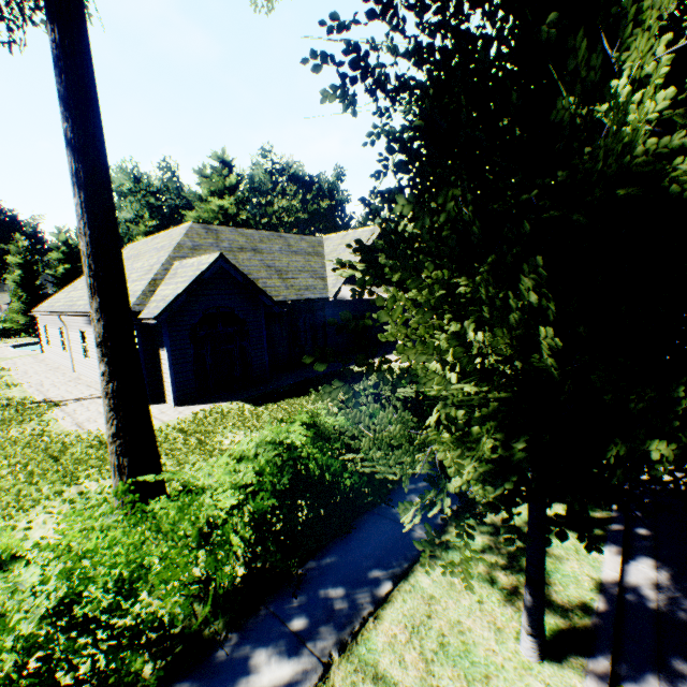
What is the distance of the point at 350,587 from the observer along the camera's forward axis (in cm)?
433

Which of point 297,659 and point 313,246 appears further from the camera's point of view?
point 313,246

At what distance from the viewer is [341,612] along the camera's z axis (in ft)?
13.1

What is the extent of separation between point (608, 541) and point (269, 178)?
82346 mm

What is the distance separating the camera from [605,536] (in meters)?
4.96

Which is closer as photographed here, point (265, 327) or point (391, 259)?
point (391, 259)

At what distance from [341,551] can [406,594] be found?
3.60 ft

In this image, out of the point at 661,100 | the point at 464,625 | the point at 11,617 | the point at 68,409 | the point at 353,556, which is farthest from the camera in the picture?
the point at 68,409

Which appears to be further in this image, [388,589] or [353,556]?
[353,556]

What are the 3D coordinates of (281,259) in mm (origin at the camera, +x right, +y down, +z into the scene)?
(-3591, -4902, 19984)

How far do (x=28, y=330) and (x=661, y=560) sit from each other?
199 feet

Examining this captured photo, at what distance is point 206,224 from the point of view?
19.0 meters

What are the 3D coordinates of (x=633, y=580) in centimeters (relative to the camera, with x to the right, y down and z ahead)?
(368, 300, 436)

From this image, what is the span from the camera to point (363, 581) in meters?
4.42

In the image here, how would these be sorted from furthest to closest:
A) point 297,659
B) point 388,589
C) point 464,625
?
1. point 388,589
2. point 464,625
3. point 297,659

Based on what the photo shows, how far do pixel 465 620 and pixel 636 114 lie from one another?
15.5 ft

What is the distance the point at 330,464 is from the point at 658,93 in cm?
456

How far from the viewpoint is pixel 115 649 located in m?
2.85

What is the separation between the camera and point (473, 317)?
2.75 m

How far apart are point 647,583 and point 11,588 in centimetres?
667

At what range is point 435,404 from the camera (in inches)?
289

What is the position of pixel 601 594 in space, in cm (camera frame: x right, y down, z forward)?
(305, 296, 405)

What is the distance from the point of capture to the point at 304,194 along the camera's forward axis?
259ft
